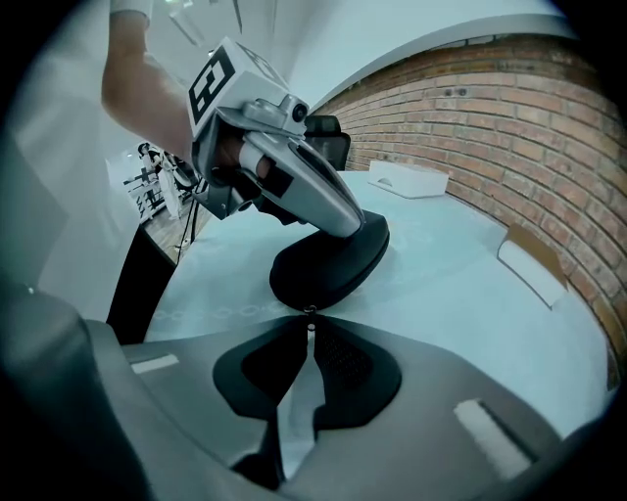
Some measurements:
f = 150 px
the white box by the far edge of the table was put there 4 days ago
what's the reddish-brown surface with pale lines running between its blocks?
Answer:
it's a brick wall.
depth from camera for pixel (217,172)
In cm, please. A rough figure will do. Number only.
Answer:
11
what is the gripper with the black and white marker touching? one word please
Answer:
case
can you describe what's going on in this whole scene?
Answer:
a hand-held gripper with a black and white marker on it is reaching down to a dark rounded object on a pale table, while another gripper pokes in from the bottom of the view. a couple of small open boxes sit toward the far and right edges of the table. there's a brick wall on the right and a pale wall on the left.
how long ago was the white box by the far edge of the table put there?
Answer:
4 days ago
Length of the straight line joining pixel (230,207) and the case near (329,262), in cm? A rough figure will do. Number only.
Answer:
10
